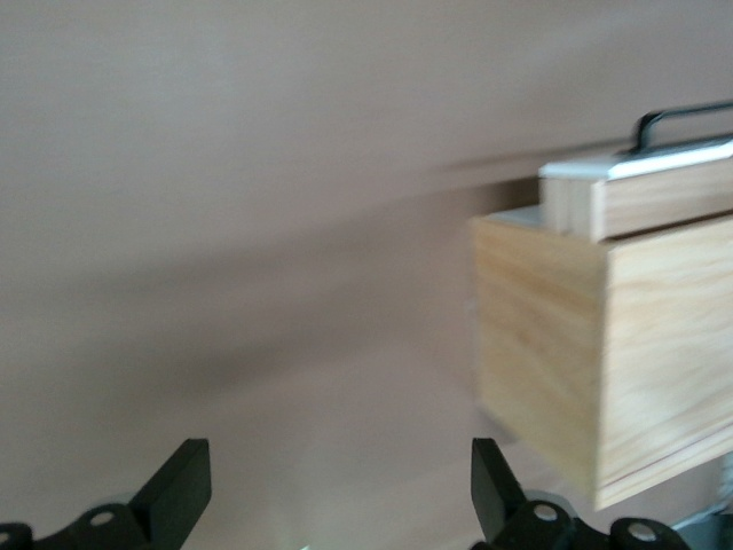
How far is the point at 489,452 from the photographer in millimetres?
137

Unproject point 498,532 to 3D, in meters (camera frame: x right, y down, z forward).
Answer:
(0.032, 0.062, 0.108)

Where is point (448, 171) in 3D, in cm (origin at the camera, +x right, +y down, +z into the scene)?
(8.0, -11.2, 45.6)

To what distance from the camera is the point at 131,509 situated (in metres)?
0.11

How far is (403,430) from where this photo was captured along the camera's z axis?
1.796ft

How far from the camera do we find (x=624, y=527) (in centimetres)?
9.7

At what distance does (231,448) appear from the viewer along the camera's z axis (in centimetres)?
47.3

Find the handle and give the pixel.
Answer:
(694, 110)

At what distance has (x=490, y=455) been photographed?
5.30 inches

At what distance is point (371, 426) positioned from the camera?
0.53 m

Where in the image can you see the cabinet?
(573,343)

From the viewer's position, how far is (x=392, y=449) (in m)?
0.55
